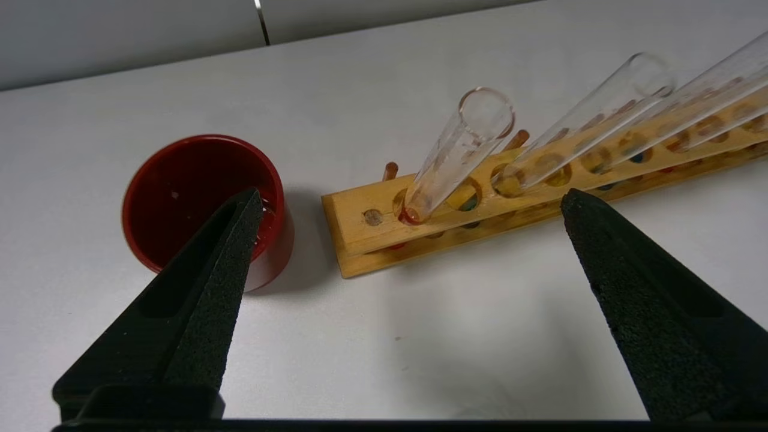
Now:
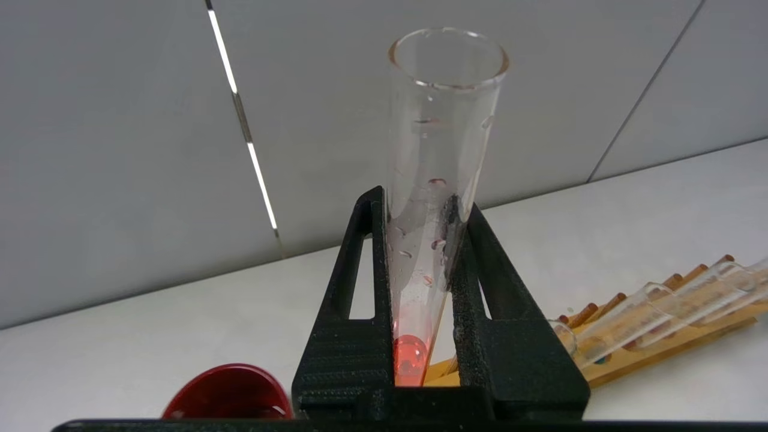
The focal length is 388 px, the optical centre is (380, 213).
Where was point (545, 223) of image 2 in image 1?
[583, 27]
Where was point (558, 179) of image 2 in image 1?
out of view
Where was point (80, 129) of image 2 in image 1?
out of view
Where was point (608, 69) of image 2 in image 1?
out of view
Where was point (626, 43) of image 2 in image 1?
out of view
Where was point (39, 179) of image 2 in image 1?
out of view
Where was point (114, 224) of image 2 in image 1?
out of view
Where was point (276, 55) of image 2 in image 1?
out of view
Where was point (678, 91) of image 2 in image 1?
out of view
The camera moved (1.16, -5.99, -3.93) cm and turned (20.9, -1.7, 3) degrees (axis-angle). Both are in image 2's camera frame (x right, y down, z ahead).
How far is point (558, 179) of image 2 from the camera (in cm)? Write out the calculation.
In image 1: out of view, so can't triangulate
Depth by eye ≈ 48.4 cm
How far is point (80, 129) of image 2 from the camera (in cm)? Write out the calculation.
In image 1: out of view, so can't triangulate
Depth by eye ≈ 25.8 cm
